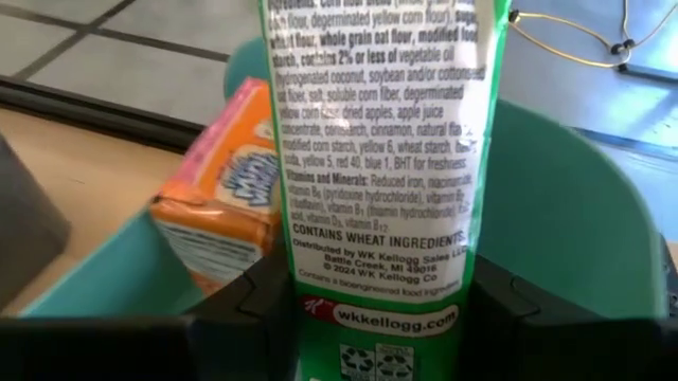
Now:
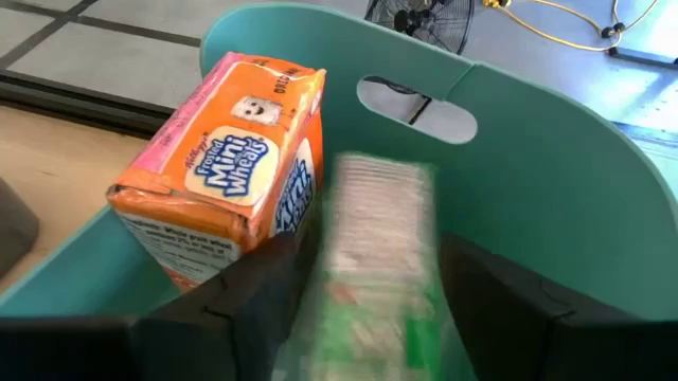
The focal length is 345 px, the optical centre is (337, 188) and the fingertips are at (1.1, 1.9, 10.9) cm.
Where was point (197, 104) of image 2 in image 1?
[224, 125]
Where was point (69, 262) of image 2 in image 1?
[105, 264]
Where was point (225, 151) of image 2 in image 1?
[249, 167]
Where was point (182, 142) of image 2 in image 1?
[212, 159]
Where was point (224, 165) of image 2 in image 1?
[248, 179]
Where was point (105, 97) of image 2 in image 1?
[128, 110]
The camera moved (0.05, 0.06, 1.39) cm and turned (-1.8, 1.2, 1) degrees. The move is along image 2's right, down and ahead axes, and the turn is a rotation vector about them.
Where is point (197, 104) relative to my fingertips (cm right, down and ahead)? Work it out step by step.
Match in image 1: (224, 125)
Lens distortion: small
With the camera's turn undone = (224, 125) rotated by (1.8, -1.2, -1) degrees = (214, 115)
Shift in x = 214 - 197 = 17 px
Pixels from centre = 214 - 337 = -123 px
Depth = (focal length * move right - pixels from centre * move ahead) / shift = (345 * 0.05 - (-123) * 1.39) / 17 = (17.25 - (-170.97)) / 17 = 188.22 / 17 = 11.1 cm
Right of the camera = (x - centre x) * depth / focal length = (197 - 337) * 11.1 / 345 = -4.5 cm
Down from the camera = (y - centre y) * depth / focal length = (104 - 188) * 11.1 / 345 = -2.7 cm
Offset = (right, down, depth) - fingertips = (-4.5, -2.7, 11.1) - (1.1, 1.9, 10.9) = (-5.6, -4.6, 0.2) cm
Between the fingers? no
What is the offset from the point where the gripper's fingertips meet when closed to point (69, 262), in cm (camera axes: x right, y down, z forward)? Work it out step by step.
Match in image 1: (105, 264)
Lens distortion: small
With the camera's turn undone = (105, 264) rotated by (1.8, -1.2, -1) degrees = (97, 258)
Shift in x = 97 - 69 = 28 px
Pixels from centre = 97 - 337 = -240 px
Depth = (focal length * move right - pixels from centre * move ahead) / shift = (345 * 0.05 - (-240) * 1.39) / 28 = (17.25 - (-333.6)) / 28 = 350.85 / 28 = 12.5 cm
Right of the camera = (x - centre x) * depth / focal length = (69 - 337) * 12.5 / 345 = -9.7 cm
Down from the camera = (y - centre y) * depth / focal length = (262 - 188) * 12.5 / 345 = 2.7 cm
Offset = (right, down, depth) - fingertips = (-9.7, 2.7, 12.5) - (1.1, 1.9, 10.9) = (-10.8, 0.8, 1.6) cm
Between the fingers? no
